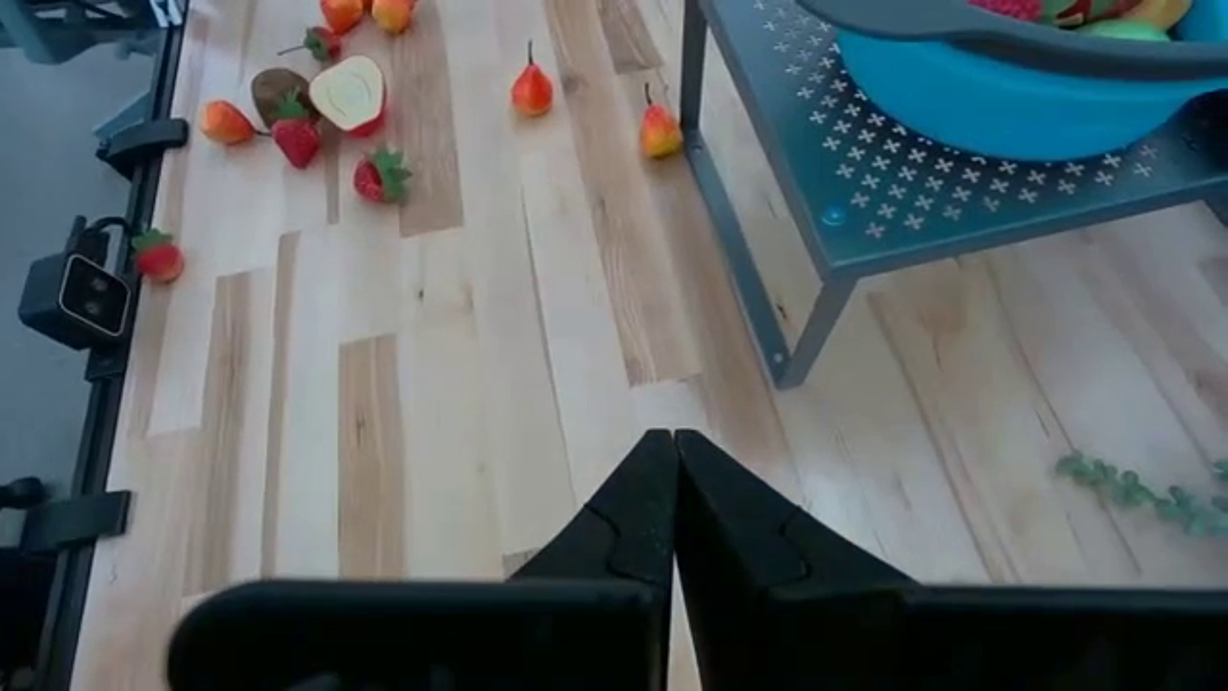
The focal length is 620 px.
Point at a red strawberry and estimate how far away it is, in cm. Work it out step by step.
Pixel: (380, 173)
Opposite edges: (376, 200), (387, 147)
Size in the image = √((387 − 376)² + (200 − 147)²) = 54 px
Physical size ≈ 3.7 cm
Distance = focal length × physical size ÷ size in the image = 620 × 3.7 ÷ 54 = 42.5 cm
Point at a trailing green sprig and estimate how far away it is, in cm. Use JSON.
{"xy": [1179, 507], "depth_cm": 31.5}
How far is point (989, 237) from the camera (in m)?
0.245
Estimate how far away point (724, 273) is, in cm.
40.2
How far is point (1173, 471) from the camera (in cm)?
32.7
